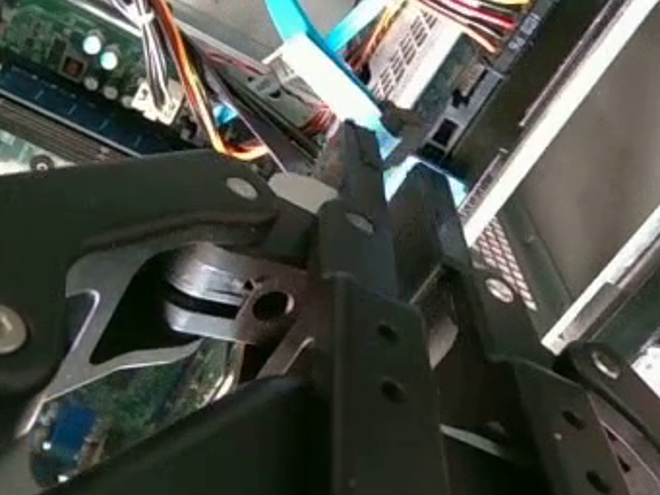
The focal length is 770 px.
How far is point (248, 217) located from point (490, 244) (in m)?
0.213

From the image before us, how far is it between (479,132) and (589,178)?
0.335 ft

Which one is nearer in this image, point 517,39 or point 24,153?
point 517,39

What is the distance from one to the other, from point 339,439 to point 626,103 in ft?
0.873

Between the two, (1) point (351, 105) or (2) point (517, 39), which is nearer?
(1) point (351, 105)

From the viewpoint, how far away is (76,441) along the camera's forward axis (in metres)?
0.452

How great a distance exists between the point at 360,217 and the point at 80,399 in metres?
0.372

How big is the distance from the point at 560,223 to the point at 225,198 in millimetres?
231

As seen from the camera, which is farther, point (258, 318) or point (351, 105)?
point (351, 105)

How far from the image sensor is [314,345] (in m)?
0.095

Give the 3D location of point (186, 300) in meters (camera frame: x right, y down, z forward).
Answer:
(-0.020, 0.008, 0.109)

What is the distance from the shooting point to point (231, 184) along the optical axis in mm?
112

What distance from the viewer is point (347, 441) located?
7.3 centimetres

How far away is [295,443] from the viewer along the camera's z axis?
0.079 meters

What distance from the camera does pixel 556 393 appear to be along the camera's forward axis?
9.8 centimetres

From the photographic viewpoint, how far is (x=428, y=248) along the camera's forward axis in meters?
0.132

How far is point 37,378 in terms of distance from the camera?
6.9cm

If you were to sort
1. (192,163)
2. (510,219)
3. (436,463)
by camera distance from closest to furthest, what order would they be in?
1. (436,463)
2. (192,163)
3. (510,219)

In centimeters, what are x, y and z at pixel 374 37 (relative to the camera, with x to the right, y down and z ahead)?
(1.7, -7.8, 28.4)

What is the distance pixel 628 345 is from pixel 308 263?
15.6 centimetres

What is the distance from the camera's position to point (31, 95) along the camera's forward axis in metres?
0.328

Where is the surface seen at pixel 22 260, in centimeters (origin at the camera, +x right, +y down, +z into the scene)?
(-3.2, 0.1, 8.0)

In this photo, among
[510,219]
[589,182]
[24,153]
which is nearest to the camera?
[589,182]
